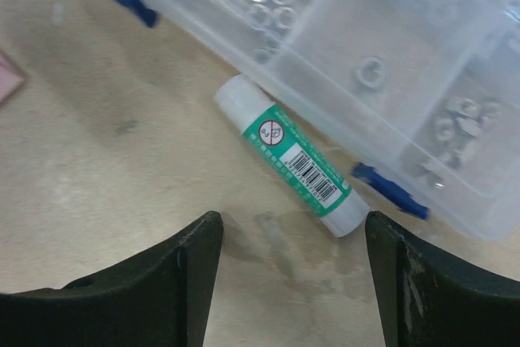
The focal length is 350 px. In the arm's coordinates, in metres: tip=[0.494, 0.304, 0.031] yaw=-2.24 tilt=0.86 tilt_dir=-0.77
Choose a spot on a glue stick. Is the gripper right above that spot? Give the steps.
Glue stick: at (266, 126)
Where the gripper would land: (290, 239)
Offset right in the image ≈ -0.012 m
Offset up in the image ≈ 0.047 m
Image right, in the arm's axes = (cos(yaw), sin(yaw)) = (cos(-2.24), sin(-2.24)) = (-0.620, -0.784)
Image up, in the arm's axes = (-sin(yaw), cos(yaw)) = (0.784, -0.620)
Move = offset right × image right + offset up × image up = -0.012 × (-0.620, -0.784) + 0.047 × (0.784, -0.620) = (0.044, -0.020) m
Goal = tip + move = (0.494, 0.304) + (0.044, -0.020) = (0.538, 0.284) m
Distance to move = √(0.044² + (-0.020)²) = 0.048 m
Lined up (within 0.02 m)? 0.048 ≥ 0.02, so no
